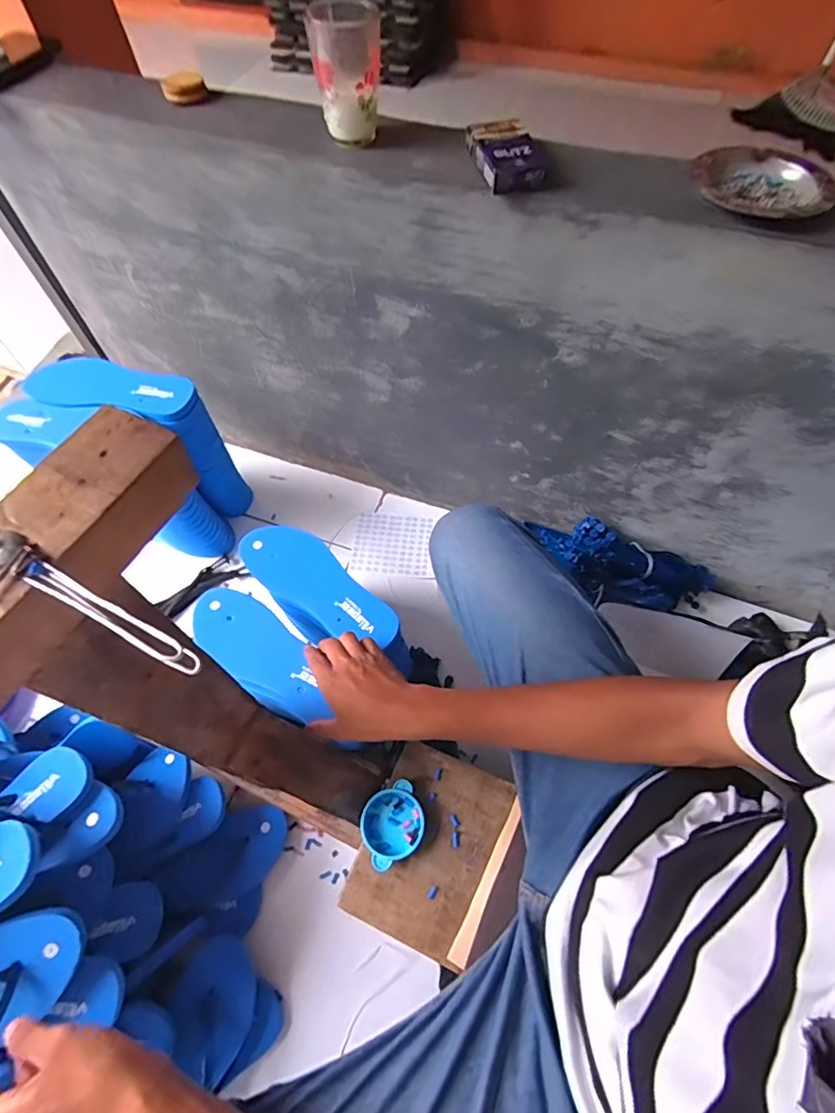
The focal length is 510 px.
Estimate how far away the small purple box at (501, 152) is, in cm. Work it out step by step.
Edges: (470, 155), (545, 155)
Real span ≈ 7.3 cm
Apparent span = 545 − 470 = 75 px
Depth = focal length × real span ÷ apparent span = 510 × 7.3 ÷ 75 = 49.6 cm
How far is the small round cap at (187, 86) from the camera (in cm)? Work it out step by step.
Edges: (160, 89), (208, 89)
Real span ≈ 5.4 cm
Apparent span = 208 − 160 = 48 px
Depth = focal length × real span ÷ apparent span = 510 × 5.4 ÷ 48 = 57.4 cm
